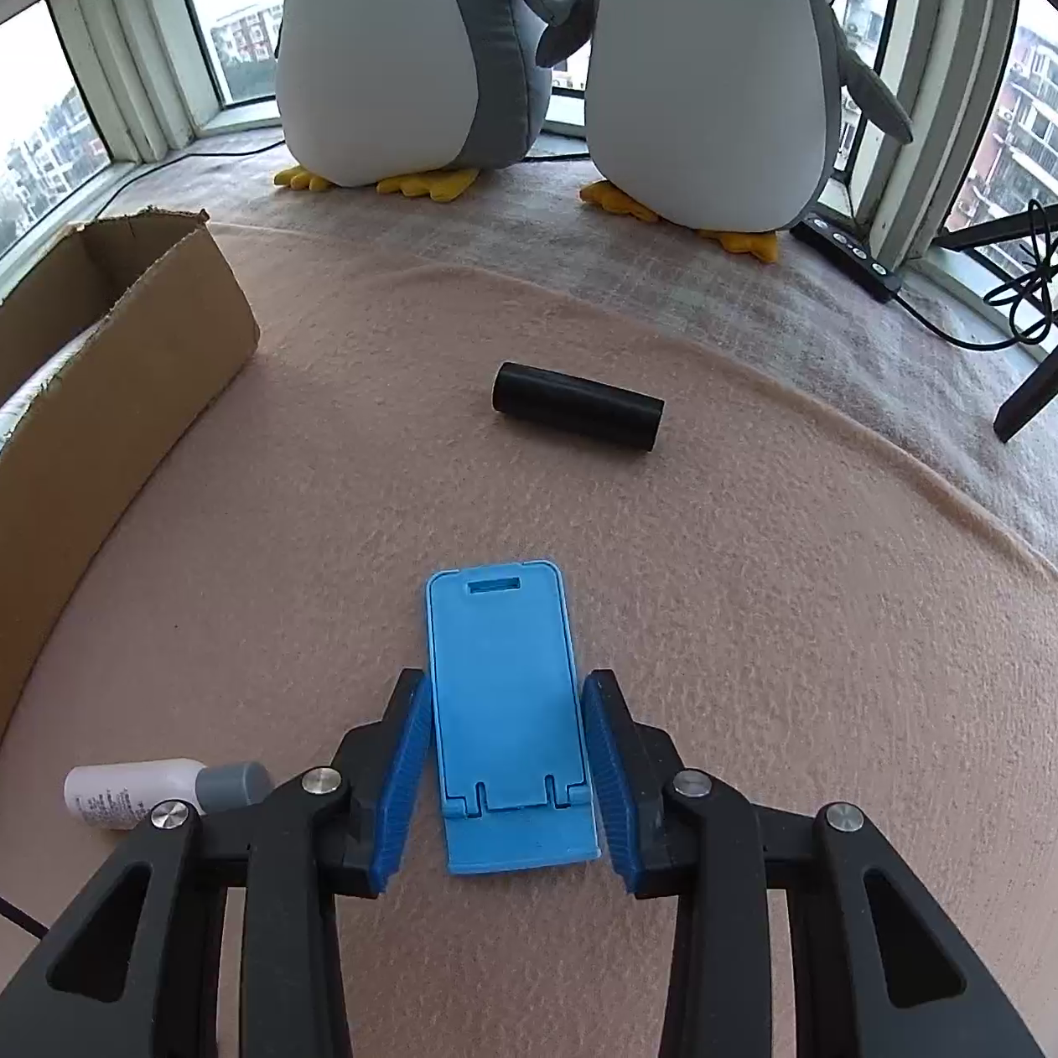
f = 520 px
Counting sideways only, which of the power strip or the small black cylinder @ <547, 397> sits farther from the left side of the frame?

the power strip

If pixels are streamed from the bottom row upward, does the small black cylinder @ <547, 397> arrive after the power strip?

no

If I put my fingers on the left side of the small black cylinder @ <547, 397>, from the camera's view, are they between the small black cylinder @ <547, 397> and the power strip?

no

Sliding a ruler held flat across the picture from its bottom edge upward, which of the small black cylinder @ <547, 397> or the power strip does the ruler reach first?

the small black cylinder

